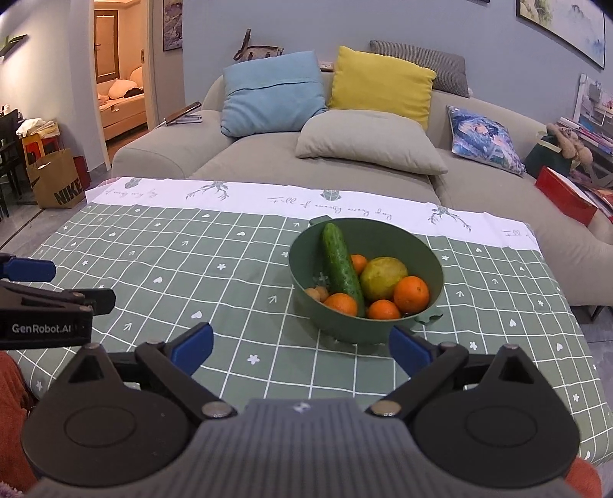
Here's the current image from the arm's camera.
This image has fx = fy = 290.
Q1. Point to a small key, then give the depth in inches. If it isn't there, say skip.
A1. skip

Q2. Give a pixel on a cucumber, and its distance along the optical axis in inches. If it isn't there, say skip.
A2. (341, 264), 14.6 inches

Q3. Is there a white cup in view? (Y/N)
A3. N.

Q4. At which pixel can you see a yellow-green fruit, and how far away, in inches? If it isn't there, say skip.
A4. (383, 278), 14.3 inches

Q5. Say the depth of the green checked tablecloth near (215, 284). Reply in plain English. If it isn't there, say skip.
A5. I'd say 16.4 inches.

